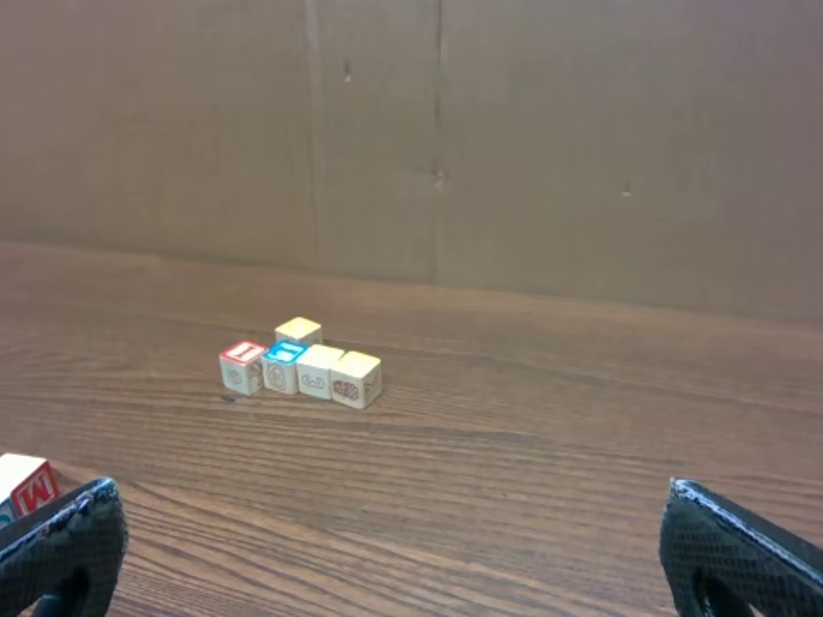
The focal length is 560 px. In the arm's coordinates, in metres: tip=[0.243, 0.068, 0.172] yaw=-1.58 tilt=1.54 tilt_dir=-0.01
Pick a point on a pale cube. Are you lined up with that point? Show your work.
Pale cube: at (357, 376)
Where the gripper would land, going straight down: below the picture
Error right in the picture ≈ -0.028 m
Error up in the picture ≈ 0.284 m
Picture right, in the arm's axes = (cos(yaw), sin(yaw)) = (cos(-1.58), sin(-1.58)) = (-0.009, -1.000)
Picture up, in the arm's axes = (-sin(yaw), cos(yaw)) = (1.000, -0.009)
Move = error right * picture right + error up * picture up = -0.028 * (-0.009, -1.000) + 0.284 * (1.000, -0.009) = (0.284, 0.025) m
Target = tip + move = (0.243, 0.068) + (0.284, 0.025) = (0.527, 0.093) m
Distance to move = sqrt(0.284^2 + 0.025^2) = 0.285 m
Lined up (within 0.02 m)? 0.285 >= 0.02, so no
